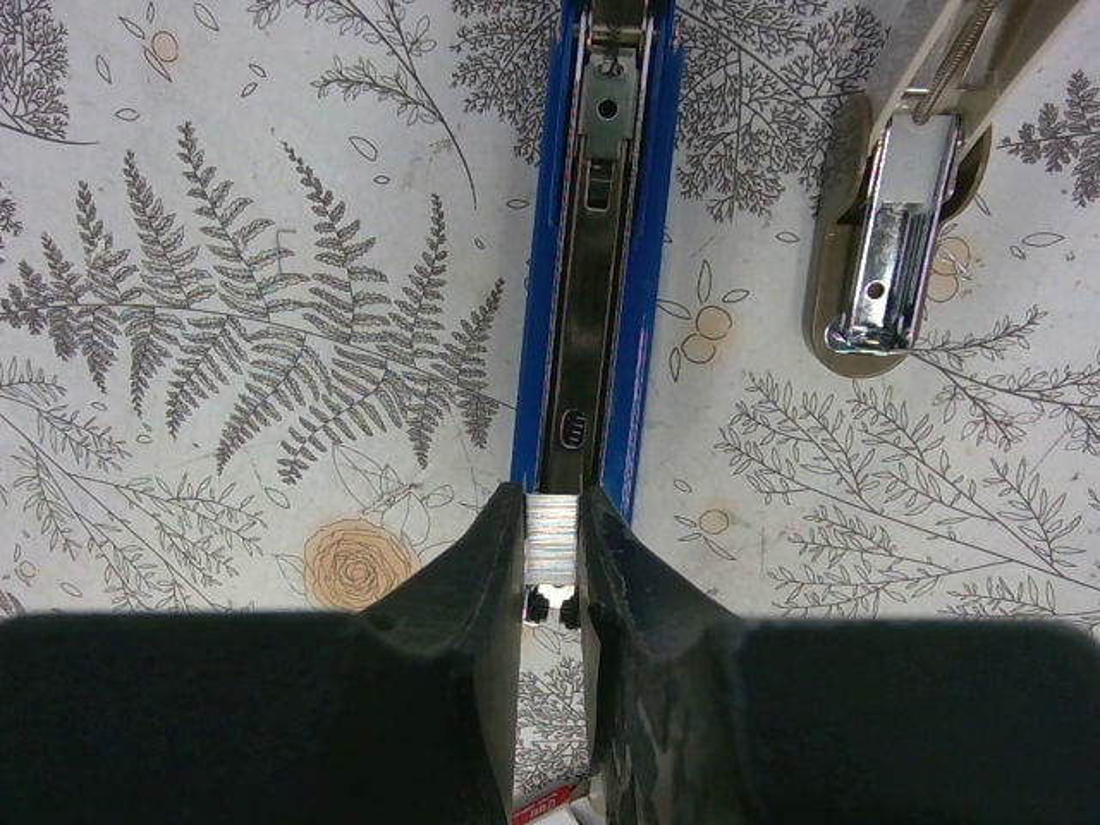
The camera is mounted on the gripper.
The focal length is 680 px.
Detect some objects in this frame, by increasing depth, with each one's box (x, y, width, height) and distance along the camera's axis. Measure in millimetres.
1. blue stapler: [510, 0, 172, 605]; 140 mm
2. beige stapler: [806, 0, 279, 378]; 144 mm

